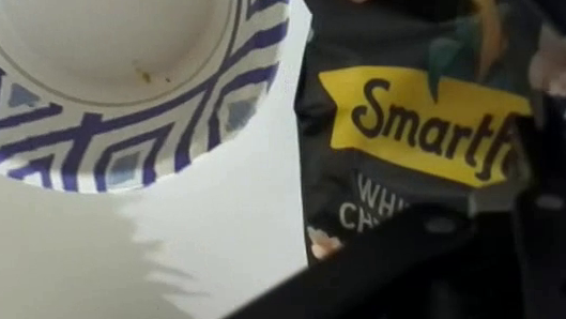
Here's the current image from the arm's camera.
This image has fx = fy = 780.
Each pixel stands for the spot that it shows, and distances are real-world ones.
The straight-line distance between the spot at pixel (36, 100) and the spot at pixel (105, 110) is 2.6 centimeters.
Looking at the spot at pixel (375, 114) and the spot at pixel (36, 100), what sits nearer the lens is the spot at pixel (375, 114).
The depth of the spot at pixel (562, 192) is 12.7 centimeters.
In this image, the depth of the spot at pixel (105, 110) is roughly 32.6 centimeters.
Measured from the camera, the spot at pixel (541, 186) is 12.9 centimeters away.
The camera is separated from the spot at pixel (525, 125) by 15.0 centimeters.
